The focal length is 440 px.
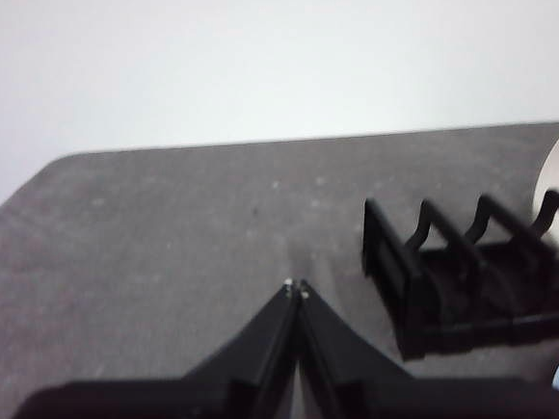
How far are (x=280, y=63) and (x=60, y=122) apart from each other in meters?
0.399

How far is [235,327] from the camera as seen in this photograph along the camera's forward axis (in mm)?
366

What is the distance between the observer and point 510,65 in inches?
30.57

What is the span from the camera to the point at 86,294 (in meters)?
0.421

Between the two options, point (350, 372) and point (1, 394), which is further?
point (1, 394)

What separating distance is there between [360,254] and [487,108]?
52.7 cm

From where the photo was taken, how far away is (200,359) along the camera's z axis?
0.337m

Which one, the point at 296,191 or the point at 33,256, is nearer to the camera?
the point at 33,256

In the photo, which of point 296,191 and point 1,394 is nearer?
point 1,394

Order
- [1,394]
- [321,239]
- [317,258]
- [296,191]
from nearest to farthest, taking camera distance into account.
[1,394] < [317,258] < [321,239] < [296,191]

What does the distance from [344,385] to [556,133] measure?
850 mm

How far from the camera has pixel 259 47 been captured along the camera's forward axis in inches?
29.38

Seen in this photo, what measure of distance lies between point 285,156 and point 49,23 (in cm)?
43.2

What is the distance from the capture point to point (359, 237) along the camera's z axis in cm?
48.5

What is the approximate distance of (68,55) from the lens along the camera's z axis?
0.738 meters

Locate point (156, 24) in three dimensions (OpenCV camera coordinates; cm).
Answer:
(-20.0, -30.3, 72.5)

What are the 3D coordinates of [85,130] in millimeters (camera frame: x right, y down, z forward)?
(-344, -140, 793)

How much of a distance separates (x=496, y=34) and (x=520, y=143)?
0.651 ft

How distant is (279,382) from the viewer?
9.5cm

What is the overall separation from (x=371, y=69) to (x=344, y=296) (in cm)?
50.8

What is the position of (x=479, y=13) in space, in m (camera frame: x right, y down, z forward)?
(0.340, -0.333, 0.733)

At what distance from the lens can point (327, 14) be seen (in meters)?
0.727

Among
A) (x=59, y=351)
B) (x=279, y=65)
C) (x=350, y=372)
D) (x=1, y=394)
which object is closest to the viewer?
(x=350, y=372)
